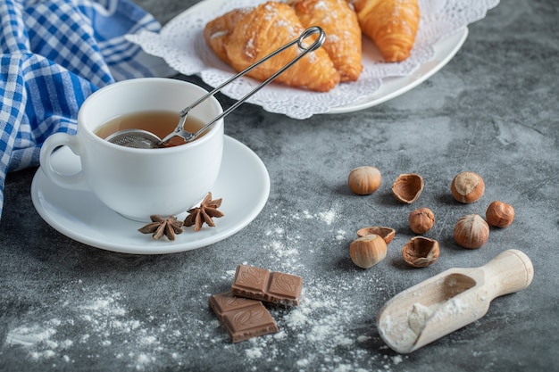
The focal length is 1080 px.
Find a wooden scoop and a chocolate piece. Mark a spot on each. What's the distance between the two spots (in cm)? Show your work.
Wooden scoop: at (450, 301), depth ≈ 57.0 cm
Chocolate piece: at (267, 285), depth ≈ 59.5 cm
Gap in the image plane ≈ 9.7 cm
Depth gap = 59.5 - 57.0 = 2.5 cm
Distance = √(gap in the image plane² + depth gap²) = √(9.7² + 2.5²) = 10.0 cm
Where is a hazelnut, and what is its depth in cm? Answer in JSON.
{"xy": [421, 252], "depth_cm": 63.4}
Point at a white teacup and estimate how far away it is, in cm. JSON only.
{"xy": [140, 167], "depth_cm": 59.2}
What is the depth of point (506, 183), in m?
0.700
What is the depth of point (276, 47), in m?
0.766
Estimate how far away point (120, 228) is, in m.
0.620
